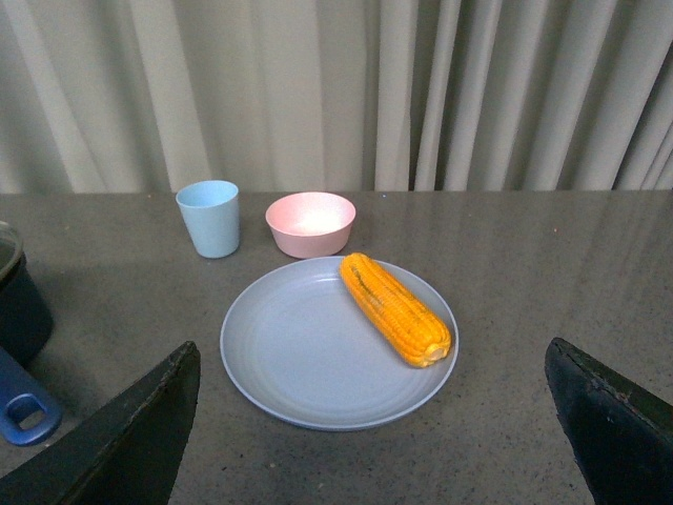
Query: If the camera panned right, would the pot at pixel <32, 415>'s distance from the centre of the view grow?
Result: yes
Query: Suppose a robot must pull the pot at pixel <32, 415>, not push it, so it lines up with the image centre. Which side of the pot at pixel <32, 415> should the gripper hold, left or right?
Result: right
